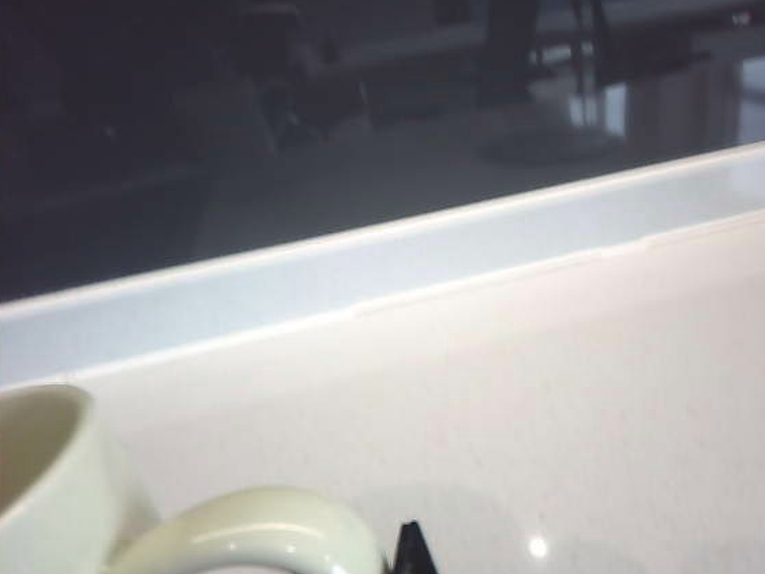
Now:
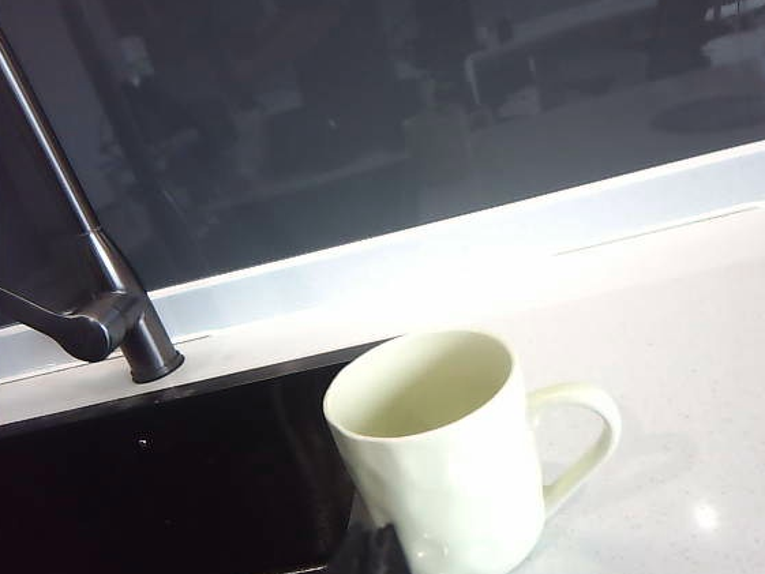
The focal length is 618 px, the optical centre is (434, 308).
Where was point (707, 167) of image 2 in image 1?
[544, 204]
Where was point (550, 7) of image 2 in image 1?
out of view
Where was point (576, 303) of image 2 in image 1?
[381, 385]
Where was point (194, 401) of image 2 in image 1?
out of view
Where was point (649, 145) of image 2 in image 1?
[477, 174]
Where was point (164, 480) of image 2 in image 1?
out of view
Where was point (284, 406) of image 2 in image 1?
out of view
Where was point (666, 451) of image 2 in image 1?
out of view
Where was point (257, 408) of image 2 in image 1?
out of view
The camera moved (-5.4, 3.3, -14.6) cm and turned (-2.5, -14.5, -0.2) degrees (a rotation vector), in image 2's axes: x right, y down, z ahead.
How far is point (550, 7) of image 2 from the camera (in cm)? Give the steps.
In image 1: out of view, so can't triangulate
Estimated depth ≈ 52.9 cm
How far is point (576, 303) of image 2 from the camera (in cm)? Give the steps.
In image 1: (381, 385)
Lens distortion: small
Corrected for the turn = (381, 385) rotated by (2.5, 14.5, 0.2) degrees = (538, 358)
Parallax in y = 358 − 303 = 55 px
Pixels from centre = 358 − 308 = 50 px
Depth = (focal length × move down − pixels from centre × move ahead) / parallax = (618 × 3.3 − 50 × (-14.6)) / 55 = (2039.4 − (-730)) / 55 = 2769.4 / 55 = 50.4 cm
